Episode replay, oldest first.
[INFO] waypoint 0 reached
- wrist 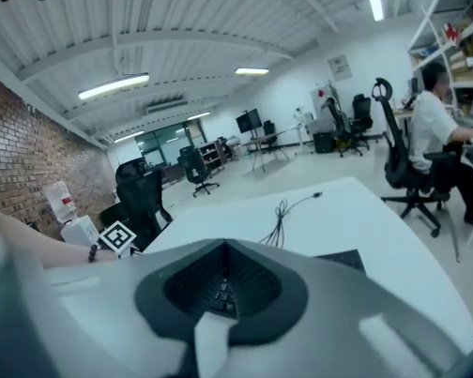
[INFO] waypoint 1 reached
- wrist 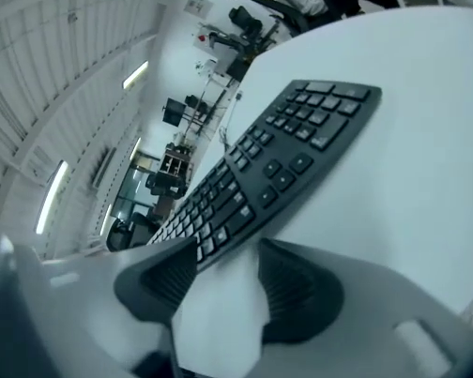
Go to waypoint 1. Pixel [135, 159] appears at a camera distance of 16 feet.
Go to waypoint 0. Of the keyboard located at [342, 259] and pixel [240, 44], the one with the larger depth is pixel [240, 44].
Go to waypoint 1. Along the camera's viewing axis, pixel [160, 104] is 14 feet out.
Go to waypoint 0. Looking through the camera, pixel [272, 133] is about 15 feet away.
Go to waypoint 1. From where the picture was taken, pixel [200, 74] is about 8 feet away.
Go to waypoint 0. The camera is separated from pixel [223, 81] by 12 feet.
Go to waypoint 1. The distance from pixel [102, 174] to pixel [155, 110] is 10 feet.
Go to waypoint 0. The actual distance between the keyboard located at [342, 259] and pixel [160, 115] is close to 17 feet.
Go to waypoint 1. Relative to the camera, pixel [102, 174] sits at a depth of 10 feet.
